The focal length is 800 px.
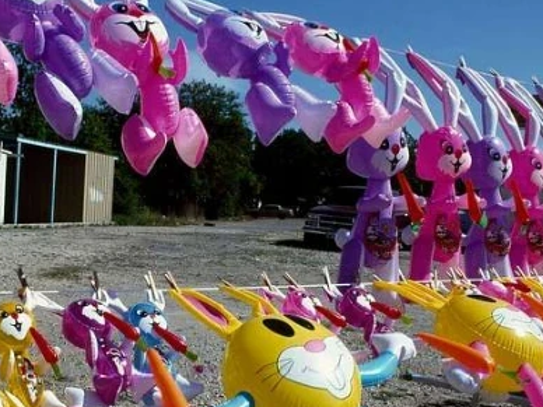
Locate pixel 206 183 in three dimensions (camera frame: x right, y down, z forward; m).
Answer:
(-2.58, -0.76, 31.58)

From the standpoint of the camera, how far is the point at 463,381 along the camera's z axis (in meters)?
4.65

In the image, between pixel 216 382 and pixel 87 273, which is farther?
pixel 87 273

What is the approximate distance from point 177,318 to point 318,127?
518 cm

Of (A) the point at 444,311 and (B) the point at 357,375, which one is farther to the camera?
(A) the point at 444,311

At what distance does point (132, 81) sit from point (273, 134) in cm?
111

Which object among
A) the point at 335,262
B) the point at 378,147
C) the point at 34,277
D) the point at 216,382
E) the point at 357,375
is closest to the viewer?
the point at 357,375

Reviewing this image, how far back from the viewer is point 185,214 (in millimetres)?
34046

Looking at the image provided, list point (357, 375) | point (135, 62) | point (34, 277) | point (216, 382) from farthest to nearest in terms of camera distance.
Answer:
point (34, 277)
point (216, 382)
point (135, 62)
point (357, 375)

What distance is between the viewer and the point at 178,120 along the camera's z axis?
4836mm

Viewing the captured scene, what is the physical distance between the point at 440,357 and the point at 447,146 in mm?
4475

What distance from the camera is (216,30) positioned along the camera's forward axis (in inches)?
209

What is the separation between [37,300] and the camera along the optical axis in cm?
407

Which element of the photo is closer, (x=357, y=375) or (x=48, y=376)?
(x=357, y=375)

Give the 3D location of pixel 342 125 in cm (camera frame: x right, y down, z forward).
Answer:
(48, -54, 577)

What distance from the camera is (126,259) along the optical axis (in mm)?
15825

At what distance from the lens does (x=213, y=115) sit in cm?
2658

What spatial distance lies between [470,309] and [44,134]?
85.2 ft

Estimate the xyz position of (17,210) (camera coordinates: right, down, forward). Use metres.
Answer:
(-7.63, 0.18, 23.52)

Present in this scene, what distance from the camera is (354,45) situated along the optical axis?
6.08m

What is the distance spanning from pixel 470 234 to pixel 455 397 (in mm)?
1830

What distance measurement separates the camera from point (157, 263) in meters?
15.9

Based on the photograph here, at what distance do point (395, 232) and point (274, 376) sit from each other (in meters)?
3.72
